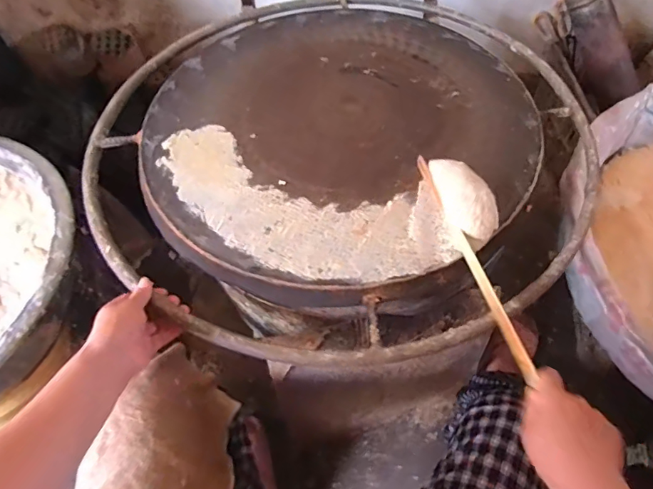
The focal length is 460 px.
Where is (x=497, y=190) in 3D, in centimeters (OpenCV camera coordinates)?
(25.5, -8.1, 64.8)

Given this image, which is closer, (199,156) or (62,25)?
(199,156)

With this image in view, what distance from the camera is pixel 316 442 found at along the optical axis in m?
0.966

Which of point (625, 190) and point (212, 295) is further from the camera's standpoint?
point (212, 295)

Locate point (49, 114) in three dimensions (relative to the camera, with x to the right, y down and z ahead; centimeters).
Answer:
(-64.6, -31.4, 119.1)

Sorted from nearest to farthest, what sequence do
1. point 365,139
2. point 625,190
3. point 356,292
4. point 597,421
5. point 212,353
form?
point 597,421 → point 356,292 → point 365,139 → point 625,190 → point 212,353

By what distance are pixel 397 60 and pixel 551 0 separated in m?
0.676

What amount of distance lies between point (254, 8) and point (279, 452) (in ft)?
3.214

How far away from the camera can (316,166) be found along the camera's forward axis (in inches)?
27.43

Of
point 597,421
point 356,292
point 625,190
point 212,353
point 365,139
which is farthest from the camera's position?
point 212,353

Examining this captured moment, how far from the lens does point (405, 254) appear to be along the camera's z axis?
60.6cm

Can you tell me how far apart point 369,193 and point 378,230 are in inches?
2.70

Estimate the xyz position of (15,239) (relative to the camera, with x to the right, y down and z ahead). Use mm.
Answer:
(-471, -10, 787)

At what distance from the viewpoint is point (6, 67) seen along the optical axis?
1.301 m

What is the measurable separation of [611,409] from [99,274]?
1050mm

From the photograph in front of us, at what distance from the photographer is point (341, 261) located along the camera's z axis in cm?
61.0

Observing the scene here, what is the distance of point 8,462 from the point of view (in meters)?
0.424

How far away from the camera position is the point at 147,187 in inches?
28.58

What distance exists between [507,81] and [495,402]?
21.74 inches

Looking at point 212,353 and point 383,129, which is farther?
point 212,353

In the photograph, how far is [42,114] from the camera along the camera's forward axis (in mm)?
1186

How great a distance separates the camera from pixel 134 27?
1.242 metres

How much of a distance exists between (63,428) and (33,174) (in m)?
0.483
